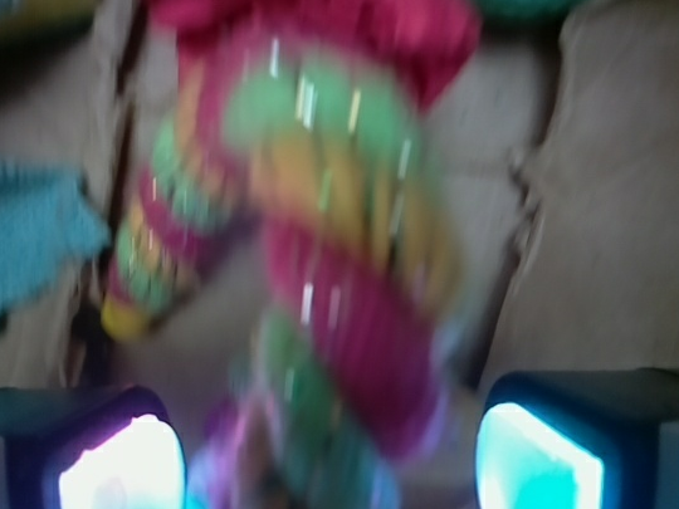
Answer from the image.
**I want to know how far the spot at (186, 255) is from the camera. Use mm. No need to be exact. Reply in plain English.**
It's about 79 millimetres away.

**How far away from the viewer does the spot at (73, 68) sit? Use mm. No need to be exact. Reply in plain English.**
Looks like 93 millimetres.

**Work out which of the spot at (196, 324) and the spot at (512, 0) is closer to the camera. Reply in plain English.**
The spot at (512, 0) is the nearer one.

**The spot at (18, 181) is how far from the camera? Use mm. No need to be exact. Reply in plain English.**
About 86 millimetres from the camera.

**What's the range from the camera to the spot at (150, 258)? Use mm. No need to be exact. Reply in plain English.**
The depth is 78 millimetres.

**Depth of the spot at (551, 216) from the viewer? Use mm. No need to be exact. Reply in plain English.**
107 millimetres or so.

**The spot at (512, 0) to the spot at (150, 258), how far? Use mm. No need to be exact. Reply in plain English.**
Roughly 86 millimetres in a straight line.

